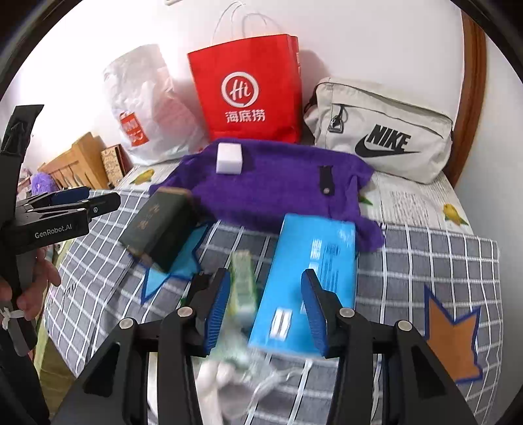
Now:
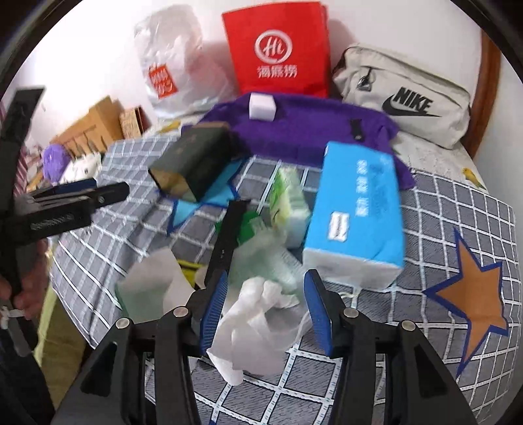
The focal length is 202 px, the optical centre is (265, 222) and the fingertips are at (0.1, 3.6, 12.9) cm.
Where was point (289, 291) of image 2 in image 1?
[242, 368]
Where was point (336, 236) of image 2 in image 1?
[278, 334]
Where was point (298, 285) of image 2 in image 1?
[250, 361]
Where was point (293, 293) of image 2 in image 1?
[246, 369]
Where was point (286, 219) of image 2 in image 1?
[234, 312]
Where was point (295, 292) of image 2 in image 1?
[249, 367]
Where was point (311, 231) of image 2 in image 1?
[256, 325]
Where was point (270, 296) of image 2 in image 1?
[224, 375]
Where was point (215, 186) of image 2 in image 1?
[181, 257]
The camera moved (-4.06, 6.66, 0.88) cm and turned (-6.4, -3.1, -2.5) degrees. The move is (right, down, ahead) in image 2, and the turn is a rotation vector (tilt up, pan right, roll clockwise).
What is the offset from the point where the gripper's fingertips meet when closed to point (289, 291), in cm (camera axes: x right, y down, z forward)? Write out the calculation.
Same point in image 1: (242, 368)
Lens distortion: too large to triangulate
Estimated depth ≈ 17.9 cm
Right of the camera ≈ 2.2 cm
Down from the camera ≈ 6.4 cm
From the fingertips = (right, down, depth) − fingertips = (2.2, 6.4, 17.9) − (0.1, 3.6, 12.9) = (2.1, 2.8, 5.0) cm
Would closing now pinch that exact spot? no
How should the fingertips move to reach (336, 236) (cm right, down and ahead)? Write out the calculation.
Same point in image 1: (278, 334)
Lens distortion: too large to triangulate
Estimated depth ≈ 15.2 cm
Right of the camera ≈ 5.6 cm
Down from the camera ≈ 1.1 cm
From the fingertips = (right, down, depth) − fingertips = (5.6, 1.1, 15.2) − (0.1, 3.6, 12.9) = (5.5, -2.5, 2.3) cm
Would closing now pinch that exact spot? no
